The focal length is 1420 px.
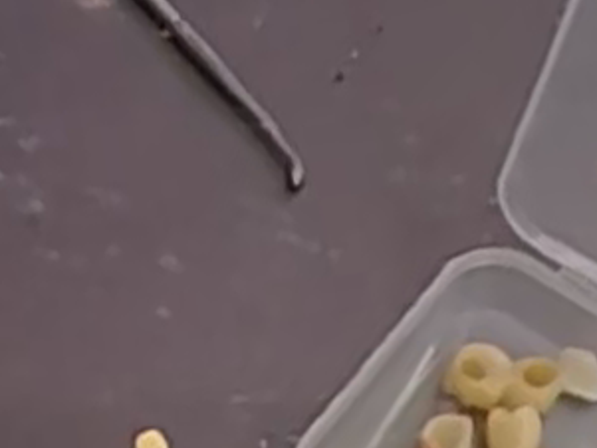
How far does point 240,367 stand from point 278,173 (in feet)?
0.142

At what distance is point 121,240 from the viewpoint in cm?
25.2

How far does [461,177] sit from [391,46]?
38mm

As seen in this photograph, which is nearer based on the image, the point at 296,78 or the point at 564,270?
the point at 564,270

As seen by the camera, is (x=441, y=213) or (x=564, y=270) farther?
(x=441, y=213)

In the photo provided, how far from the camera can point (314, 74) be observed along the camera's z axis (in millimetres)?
277

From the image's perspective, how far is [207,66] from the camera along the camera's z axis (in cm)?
27.6

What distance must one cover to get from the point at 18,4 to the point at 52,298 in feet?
0.247

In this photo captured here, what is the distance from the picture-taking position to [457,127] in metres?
0.268

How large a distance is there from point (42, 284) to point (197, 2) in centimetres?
7.3

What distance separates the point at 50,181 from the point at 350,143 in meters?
0.057

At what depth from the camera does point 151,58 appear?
28.0 centimetres

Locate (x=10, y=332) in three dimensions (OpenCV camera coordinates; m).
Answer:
(-0.049, 0.018, 0.238)

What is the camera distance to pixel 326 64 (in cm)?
27.8

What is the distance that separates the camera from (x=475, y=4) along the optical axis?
288 millimetres

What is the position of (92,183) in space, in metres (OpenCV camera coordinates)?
(-0.038, -0.008, 0.260)

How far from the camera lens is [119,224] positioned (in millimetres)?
254

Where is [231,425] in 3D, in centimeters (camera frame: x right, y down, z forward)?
(-1.1, 3.2, 22.7)

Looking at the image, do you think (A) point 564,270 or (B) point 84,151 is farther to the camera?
(B) point 84,151

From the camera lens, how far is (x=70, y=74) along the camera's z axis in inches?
10.90
